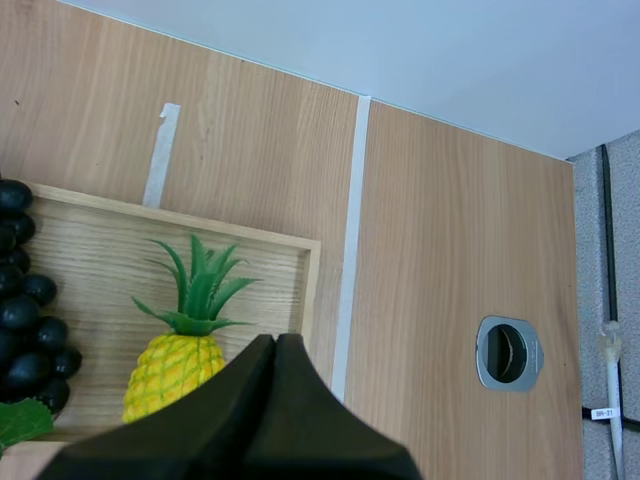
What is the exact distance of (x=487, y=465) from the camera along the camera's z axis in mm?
348

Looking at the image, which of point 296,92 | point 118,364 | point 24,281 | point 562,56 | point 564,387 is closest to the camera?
point 24,281

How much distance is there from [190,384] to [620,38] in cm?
36.6

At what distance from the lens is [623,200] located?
0.391m

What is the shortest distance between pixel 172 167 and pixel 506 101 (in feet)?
0.984

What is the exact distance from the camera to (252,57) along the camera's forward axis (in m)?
0.335

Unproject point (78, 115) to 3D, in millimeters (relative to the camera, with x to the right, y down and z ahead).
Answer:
(-181, -95, 285)

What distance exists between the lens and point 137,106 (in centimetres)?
30.0

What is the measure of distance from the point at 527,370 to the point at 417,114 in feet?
0.903

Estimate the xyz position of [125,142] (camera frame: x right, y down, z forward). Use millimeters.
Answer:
(-150, -77, 293)

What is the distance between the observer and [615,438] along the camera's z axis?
1.190 ft

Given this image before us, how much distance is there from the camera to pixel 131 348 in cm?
26.4

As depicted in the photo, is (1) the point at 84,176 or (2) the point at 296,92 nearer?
(1) the point at 84,176

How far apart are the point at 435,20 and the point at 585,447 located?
0.424m

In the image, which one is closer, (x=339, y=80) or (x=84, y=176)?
(x=84, y=176)

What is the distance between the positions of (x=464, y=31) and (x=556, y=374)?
1.106 ft

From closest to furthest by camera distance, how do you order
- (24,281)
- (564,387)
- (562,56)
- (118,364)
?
(24,281), (118,364), (562,56), (564,387)

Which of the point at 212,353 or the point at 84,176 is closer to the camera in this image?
the point at 212,353

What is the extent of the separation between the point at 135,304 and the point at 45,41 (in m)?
0.208

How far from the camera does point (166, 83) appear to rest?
310 mm

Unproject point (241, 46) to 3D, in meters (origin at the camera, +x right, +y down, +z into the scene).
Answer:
(-0.068, -0.166, 0.323)

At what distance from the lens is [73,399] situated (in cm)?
24.8

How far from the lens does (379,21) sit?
0.279 m
